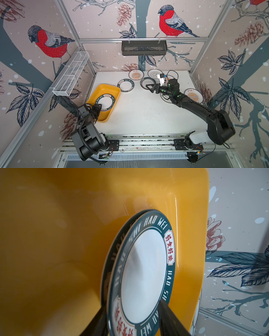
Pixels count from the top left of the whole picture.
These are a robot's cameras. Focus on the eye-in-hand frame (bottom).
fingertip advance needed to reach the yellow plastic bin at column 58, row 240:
0.014 metres
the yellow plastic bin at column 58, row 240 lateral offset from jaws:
Left: 0.063 metres
